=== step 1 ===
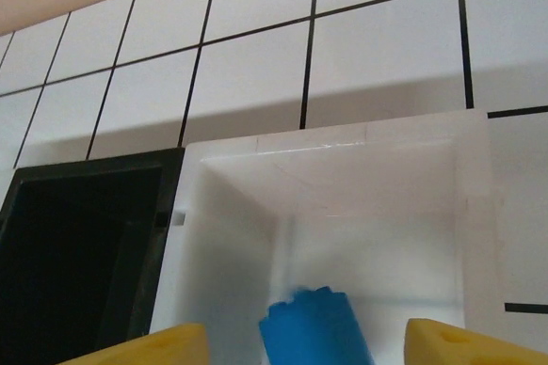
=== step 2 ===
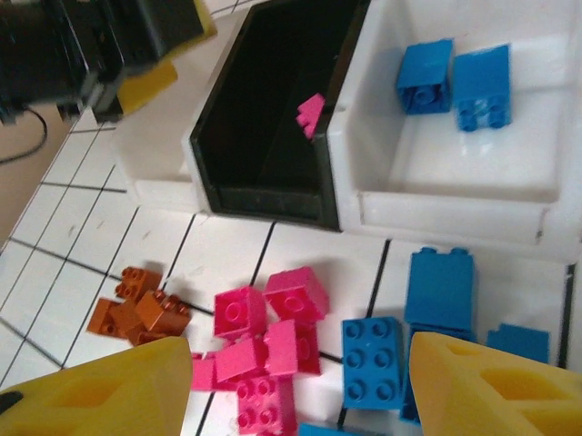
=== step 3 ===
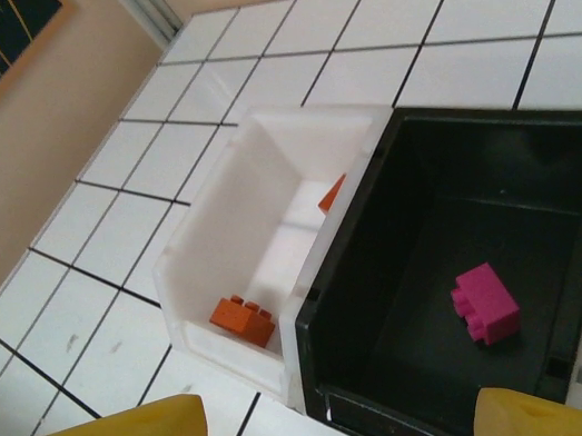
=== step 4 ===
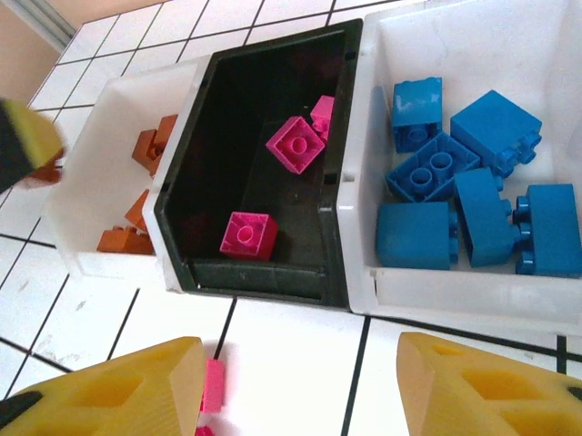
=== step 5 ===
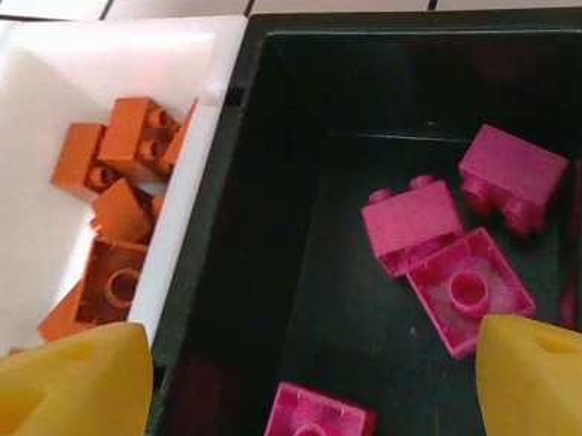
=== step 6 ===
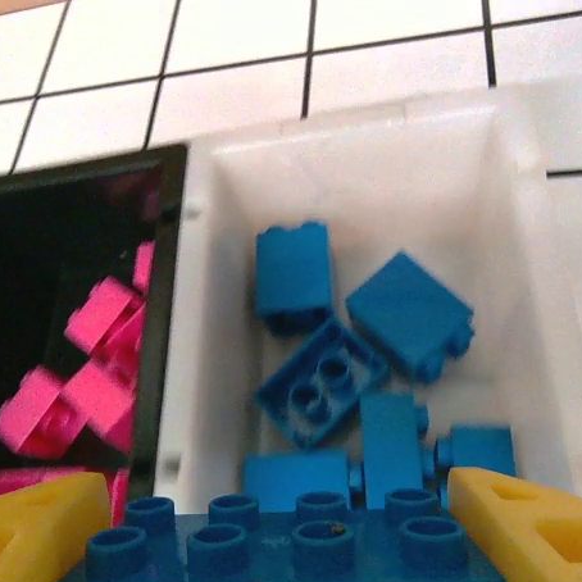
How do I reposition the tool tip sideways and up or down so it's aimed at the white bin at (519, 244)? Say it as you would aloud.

Right by eight centimetres and up by two centimetres.

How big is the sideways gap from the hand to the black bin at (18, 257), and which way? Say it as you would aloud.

Left by twelve centimetres.

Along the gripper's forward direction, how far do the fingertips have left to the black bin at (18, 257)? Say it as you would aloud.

Sixteen centimetres.

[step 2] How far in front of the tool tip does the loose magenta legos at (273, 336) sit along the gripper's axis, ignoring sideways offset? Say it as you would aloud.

Ten centimetres.

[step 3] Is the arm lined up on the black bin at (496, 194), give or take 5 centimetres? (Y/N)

N.

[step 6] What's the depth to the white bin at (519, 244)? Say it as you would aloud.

Sixteen centimetres.

